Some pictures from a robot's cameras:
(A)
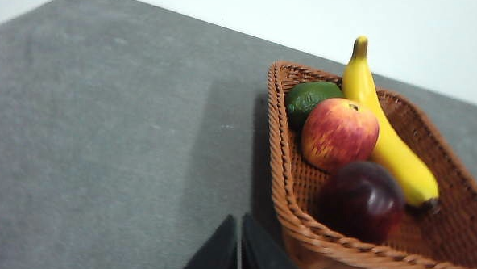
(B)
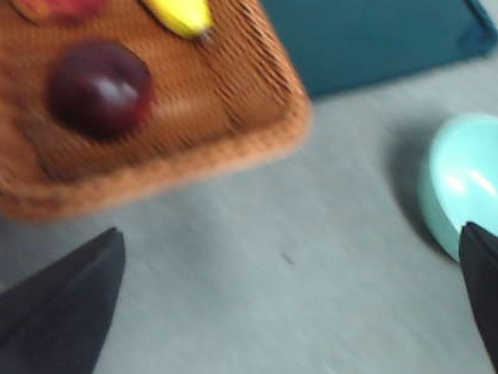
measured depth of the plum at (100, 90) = 31.4 cm
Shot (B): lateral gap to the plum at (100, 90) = 11.1 cm to the left
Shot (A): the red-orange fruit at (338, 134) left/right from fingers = 8.8 cm to the right
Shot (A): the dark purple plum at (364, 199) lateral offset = 8.9 cm to the right
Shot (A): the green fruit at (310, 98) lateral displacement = 7.4 cm to the right
